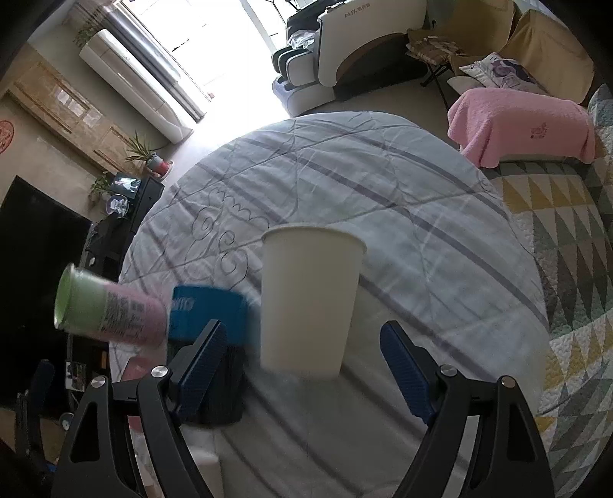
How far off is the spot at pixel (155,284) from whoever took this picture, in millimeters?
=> 269 mm
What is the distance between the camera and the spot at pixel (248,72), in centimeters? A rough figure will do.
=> 219 cm
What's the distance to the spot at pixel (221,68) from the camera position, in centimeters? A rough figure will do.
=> 211 cm
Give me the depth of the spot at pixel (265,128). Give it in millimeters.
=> 296 mm
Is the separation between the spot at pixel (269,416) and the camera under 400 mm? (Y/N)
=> Y
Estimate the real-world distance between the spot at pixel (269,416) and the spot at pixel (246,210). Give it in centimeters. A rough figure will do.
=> 20 cm
